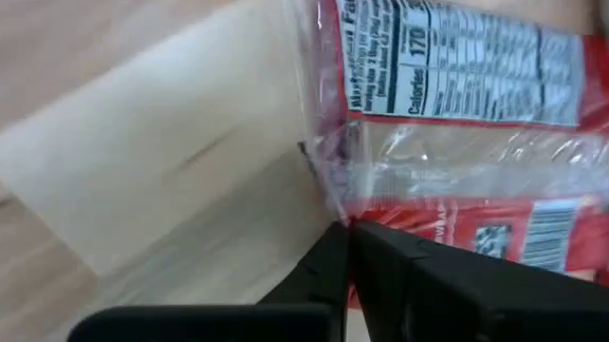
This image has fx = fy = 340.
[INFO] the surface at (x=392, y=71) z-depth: 11.4 cm
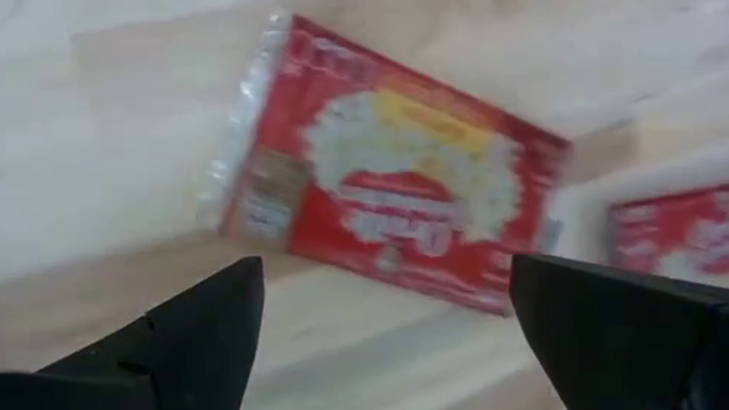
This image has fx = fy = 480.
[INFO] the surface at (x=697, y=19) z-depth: 34.3 cm
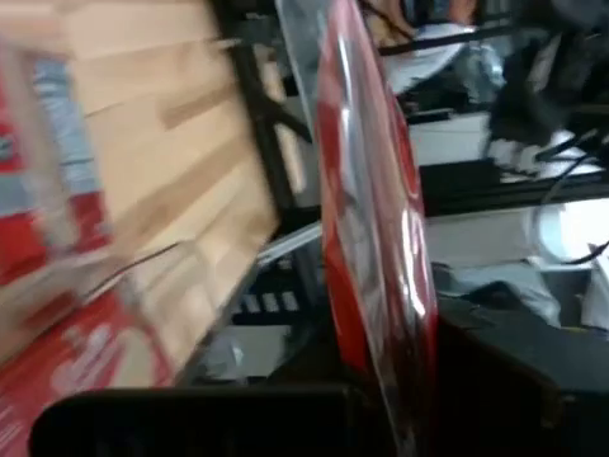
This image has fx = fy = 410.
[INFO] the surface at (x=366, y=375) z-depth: 6.2 cm
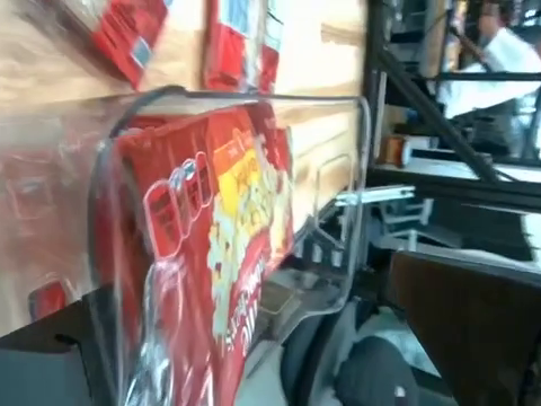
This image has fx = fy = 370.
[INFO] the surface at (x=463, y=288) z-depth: 7.9 cm
